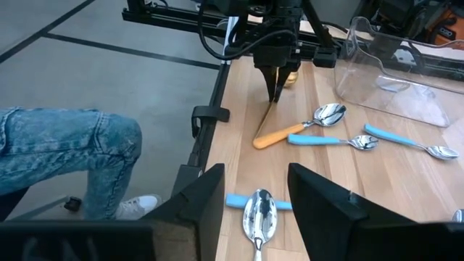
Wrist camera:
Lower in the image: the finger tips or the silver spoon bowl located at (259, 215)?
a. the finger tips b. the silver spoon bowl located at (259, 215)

b

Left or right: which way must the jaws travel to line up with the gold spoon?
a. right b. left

a

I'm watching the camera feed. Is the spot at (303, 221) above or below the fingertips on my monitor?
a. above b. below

b

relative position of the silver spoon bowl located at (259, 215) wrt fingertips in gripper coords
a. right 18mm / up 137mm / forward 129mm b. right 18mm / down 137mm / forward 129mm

b

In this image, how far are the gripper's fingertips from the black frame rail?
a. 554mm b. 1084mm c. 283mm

c

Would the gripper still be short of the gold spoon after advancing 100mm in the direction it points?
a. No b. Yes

b

